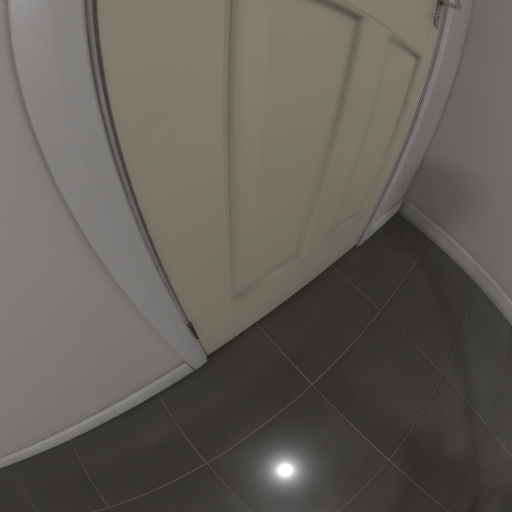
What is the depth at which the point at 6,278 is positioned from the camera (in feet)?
0.43

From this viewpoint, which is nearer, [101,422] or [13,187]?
[13,187]

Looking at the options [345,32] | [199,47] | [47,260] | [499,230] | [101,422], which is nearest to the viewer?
[199,47]

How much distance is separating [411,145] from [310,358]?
80.2cm

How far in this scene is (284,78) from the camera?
209mm

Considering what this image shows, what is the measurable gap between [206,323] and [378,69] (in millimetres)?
627

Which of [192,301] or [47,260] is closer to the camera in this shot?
[47,260]

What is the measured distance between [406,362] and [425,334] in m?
0.17

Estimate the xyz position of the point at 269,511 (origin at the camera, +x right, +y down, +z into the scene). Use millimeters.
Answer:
(38, 725, 364)

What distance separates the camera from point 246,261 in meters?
0.44

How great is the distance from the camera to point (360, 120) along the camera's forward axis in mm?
354

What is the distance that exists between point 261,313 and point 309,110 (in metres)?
0.59

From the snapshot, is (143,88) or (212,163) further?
(212,163)

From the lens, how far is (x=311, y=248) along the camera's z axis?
62.1 cm

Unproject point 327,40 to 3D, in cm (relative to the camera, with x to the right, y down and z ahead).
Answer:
(9.0, -27.2, 19.2)

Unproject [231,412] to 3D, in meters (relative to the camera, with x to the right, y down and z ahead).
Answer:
(-0.072, 0.457, 0.566)

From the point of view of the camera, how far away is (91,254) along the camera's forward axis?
0.650ft

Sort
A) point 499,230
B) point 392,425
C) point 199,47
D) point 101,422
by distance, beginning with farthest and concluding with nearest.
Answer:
point 499,230 → point 392,425 → point 101,422 → point 199,47

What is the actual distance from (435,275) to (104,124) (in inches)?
51.42

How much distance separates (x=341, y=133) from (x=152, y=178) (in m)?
0.32

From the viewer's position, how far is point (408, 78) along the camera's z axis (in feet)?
1.16

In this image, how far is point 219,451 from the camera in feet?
1.60

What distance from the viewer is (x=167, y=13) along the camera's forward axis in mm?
94
